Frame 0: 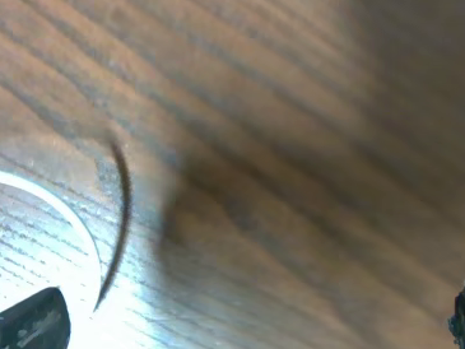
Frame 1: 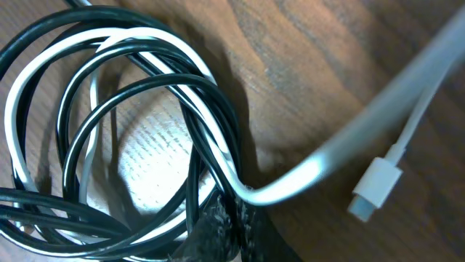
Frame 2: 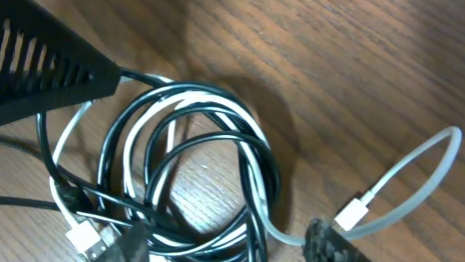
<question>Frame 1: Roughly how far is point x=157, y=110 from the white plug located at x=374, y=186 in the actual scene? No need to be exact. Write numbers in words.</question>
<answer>nine centimetres</answer>
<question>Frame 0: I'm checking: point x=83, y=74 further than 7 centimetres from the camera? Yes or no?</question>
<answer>yes</answer>
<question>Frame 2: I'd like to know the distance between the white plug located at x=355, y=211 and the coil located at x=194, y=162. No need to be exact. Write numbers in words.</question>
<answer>ten centimetres</answer>
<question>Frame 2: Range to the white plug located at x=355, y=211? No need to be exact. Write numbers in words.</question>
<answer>eighteen centimetres</answer>
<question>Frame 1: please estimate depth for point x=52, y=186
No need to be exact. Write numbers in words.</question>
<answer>twelve centimetres</answer>
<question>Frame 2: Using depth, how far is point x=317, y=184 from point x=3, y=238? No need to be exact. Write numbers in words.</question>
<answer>twenty-one centimetres</answer>
